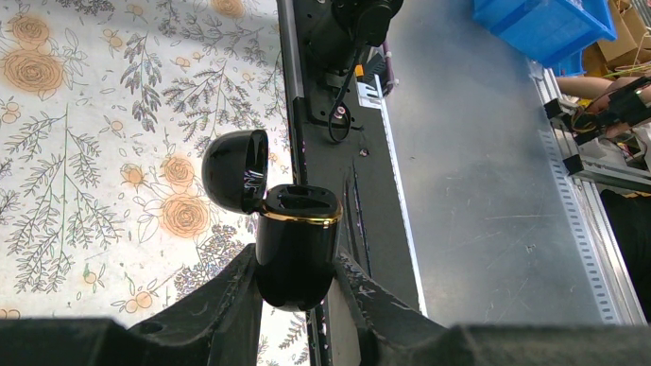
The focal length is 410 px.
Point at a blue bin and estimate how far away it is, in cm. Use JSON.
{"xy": [527, 13], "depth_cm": 67.0}
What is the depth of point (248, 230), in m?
0.374
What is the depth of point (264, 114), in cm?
42.7
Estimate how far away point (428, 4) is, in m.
0.658
